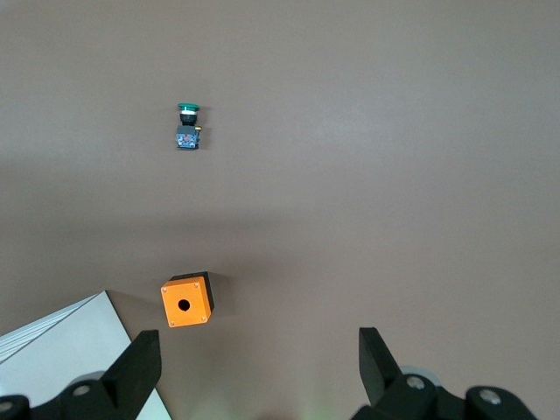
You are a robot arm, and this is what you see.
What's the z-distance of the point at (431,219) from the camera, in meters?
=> about 0.640 m
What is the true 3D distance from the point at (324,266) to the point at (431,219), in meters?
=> about 0.223 m
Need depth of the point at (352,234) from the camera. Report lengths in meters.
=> about 0.649 m
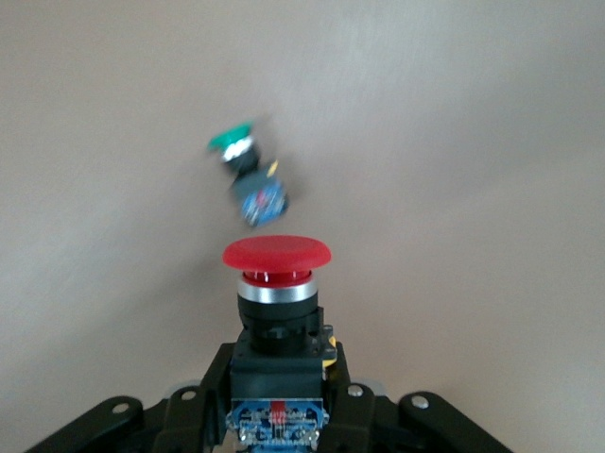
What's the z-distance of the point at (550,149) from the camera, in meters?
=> about 0.318 m
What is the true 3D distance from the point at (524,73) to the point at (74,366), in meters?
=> about 0.492 m
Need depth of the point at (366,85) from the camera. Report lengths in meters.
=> about 0.300 m
